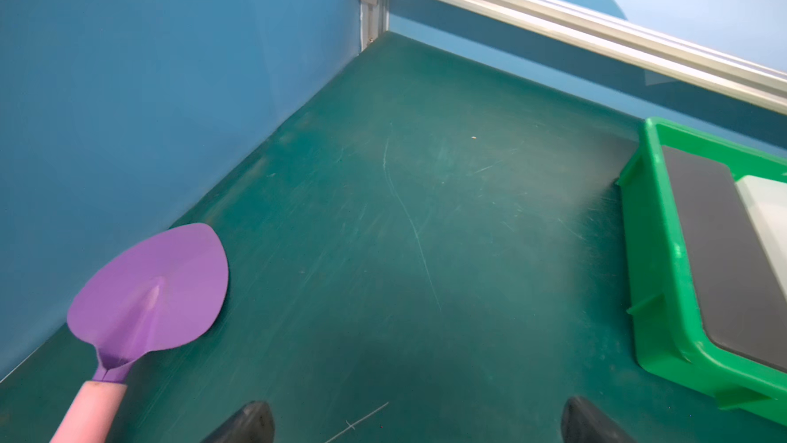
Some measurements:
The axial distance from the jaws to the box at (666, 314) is 8.4 centimeters.
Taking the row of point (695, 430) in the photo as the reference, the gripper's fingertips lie above it.
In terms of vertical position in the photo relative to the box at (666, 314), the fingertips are further down.
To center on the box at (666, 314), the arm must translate right.
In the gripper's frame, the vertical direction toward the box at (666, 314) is down.
